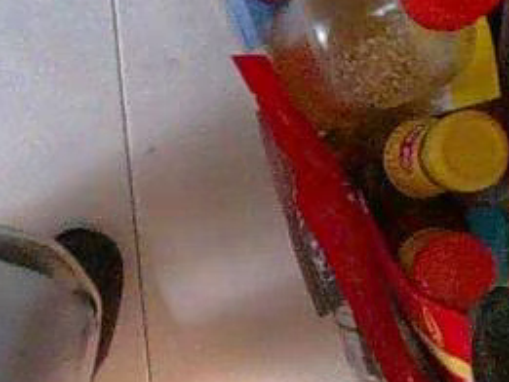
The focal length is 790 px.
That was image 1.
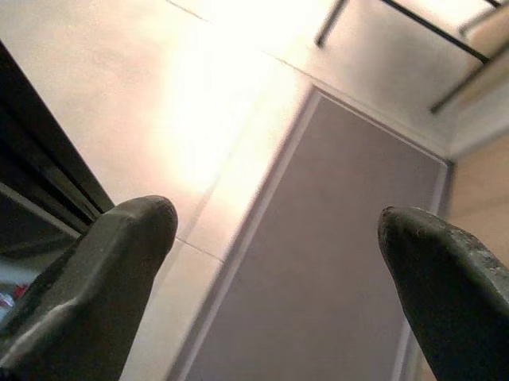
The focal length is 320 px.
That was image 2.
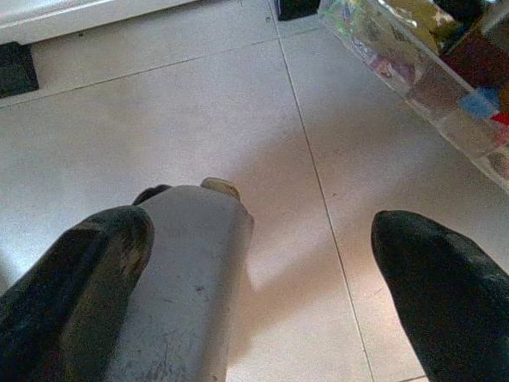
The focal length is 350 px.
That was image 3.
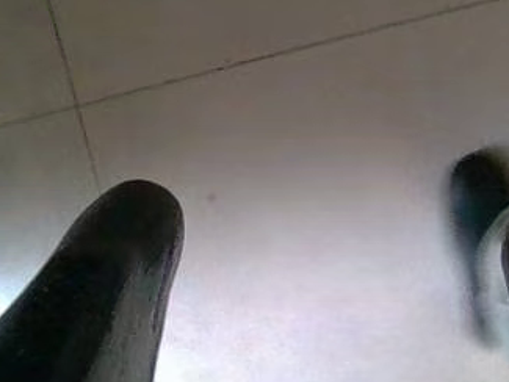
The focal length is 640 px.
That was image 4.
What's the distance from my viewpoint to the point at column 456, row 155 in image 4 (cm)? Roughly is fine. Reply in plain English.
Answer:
The camera is 59 centimetres from the point at column 456, row 155 in image 4.
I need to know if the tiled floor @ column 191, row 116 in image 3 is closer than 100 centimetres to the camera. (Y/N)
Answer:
Y.
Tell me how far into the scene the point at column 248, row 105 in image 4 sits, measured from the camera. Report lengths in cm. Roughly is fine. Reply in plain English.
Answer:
62 centimetres or so.
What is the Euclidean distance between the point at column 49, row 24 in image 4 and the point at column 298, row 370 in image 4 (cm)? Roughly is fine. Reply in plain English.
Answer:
43 centimetres
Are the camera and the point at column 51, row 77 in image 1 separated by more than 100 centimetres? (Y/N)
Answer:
N.
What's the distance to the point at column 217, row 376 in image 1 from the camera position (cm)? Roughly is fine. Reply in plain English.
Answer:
Close to 66 centimetres.
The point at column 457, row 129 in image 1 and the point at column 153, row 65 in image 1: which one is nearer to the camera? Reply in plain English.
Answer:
Going with the point at column 457, row 129 in image 1.
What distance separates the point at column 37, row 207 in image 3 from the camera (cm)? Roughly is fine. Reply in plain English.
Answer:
58 centimetres.
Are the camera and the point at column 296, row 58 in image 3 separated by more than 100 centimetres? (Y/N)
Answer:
N.
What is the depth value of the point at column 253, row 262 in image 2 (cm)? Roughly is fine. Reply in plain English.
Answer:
It's about 82 centimetres away.
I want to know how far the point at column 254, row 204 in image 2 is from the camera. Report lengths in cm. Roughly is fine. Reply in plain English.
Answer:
Roughly 86 centimetres.
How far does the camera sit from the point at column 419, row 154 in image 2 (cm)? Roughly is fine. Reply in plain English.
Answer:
98 centimetres, roughly.
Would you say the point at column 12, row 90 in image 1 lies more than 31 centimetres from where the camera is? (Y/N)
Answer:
Y.
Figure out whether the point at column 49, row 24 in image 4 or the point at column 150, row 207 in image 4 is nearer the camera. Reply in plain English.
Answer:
The point at column 150, row 207 in image 4.
